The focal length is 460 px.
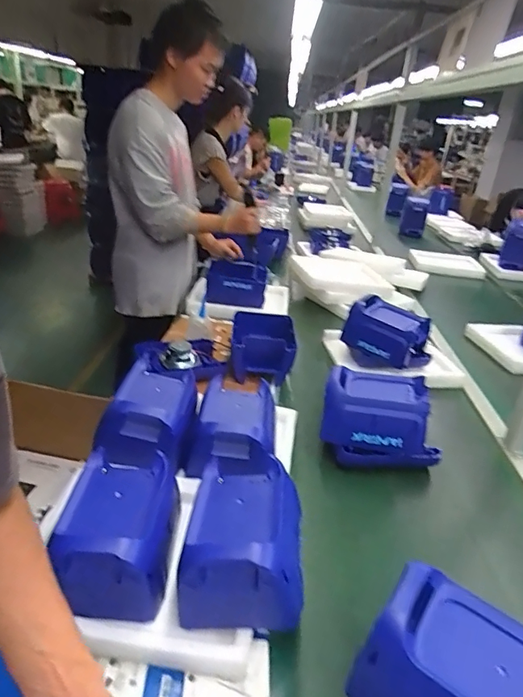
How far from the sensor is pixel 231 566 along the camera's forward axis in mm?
571

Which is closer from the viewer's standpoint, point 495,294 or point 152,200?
point 152,200

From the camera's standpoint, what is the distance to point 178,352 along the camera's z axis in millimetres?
1227

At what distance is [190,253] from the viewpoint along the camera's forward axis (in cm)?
174.4

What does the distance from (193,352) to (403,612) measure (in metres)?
0.835

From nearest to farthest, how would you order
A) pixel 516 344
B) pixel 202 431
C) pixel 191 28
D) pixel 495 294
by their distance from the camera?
pixel 202 431 → pixel 191 28 → pixel 516 344 → pixel 495 294

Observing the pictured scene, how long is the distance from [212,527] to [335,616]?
0.925ft

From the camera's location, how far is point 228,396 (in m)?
0.969

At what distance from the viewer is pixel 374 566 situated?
82.4cm

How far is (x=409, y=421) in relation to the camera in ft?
3.044

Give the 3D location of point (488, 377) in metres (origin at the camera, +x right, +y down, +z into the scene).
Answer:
(0.775, 0.101, 1.577)

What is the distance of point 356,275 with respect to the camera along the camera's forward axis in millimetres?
1976

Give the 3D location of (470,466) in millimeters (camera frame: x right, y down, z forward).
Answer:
(483, 272, 1064)

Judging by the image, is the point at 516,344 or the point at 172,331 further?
the point at 516,344

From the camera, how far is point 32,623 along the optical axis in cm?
40.3

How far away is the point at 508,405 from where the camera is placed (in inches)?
58.51

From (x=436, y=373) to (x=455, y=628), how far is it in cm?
93.9

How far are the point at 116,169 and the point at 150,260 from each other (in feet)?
1.036

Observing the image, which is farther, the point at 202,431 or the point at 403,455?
the point at 403,455

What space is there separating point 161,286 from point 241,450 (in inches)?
35.91

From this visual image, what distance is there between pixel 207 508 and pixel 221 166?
7.432 ft

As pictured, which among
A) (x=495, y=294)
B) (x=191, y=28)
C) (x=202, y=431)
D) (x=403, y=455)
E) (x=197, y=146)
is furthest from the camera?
(x=197, y=146)

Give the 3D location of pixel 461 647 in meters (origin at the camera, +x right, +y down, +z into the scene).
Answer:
(0.225, 0.336, 0.519)
